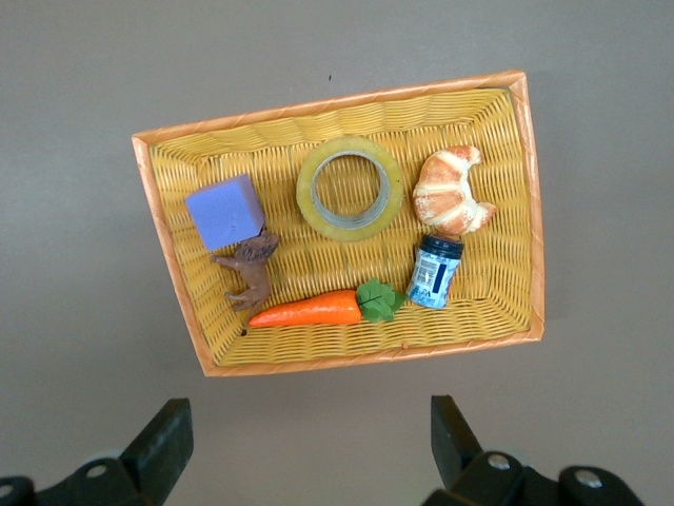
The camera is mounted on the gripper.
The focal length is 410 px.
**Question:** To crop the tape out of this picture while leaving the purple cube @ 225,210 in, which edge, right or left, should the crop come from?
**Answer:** right

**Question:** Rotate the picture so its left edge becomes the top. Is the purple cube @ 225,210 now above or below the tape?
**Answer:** above

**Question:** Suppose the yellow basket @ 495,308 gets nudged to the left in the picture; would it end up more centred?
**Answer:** yes

